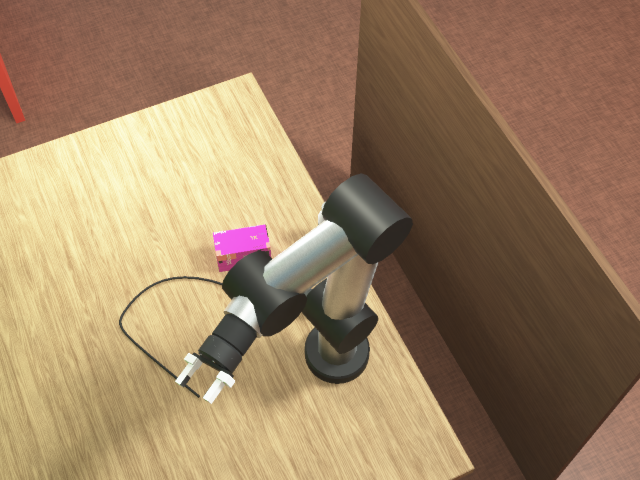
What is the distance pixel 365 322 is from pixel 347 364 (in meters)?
0.20

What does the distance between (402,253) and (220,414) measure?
108.6cm

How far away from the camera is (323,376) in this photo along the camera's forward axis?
1859 millimetres

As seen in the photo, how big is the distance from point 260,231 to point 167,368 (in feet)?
1.20

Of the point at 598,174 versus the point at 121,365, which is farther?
the point at 598,174

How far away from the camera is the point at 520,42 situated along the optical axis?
10.988 feet

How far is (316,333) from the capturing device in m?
1.90

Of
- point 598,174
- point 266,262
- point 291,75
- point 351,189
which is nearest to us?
point 351,189

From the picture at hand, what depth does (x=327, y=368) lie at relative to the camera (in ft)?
6.11

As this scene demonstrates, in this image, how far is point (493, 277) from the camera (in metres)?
2.17

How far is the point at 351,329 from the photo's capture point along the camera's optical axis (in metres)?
1.68

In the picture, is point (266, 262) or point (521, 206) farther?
point (521, 206)

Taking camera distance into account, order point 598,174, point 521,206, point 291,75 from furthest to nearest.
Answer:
point 291,75 → point 598,174 → point 521,206

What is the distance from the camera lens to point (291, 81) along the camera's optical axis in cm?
324.0

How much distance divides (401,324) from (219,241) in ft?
3.06

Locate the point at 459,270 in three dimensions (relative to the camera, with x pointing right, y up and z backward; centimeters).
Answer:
(37.4, -8.2, -237.0)

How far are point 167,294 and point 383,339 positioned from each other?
49.4cm

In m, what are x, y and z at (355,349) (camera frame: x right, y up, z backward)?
(0.075, -0.230, -1.860)

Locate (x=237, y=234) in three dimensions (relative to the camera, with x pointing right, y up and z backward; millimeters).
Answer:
(-185, 12, -1985)

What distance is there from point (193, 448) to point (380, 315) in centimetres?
49.6

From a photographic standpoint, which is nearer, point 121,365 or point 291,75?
point 121,365

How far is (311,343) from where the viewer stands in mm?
1891

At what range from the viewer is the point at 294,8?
343.3 cm
